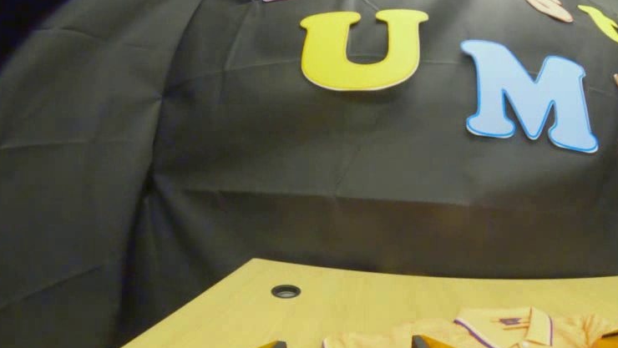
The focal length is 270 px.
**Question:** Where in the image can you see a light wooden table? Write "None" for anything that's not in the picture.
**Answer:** (316, 310)

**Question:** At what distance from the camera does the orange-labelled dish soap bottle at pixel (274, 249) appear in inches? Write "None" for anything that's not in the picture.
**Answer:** None

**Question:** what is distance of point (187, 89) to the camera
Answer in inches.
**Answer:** About 32.7 in

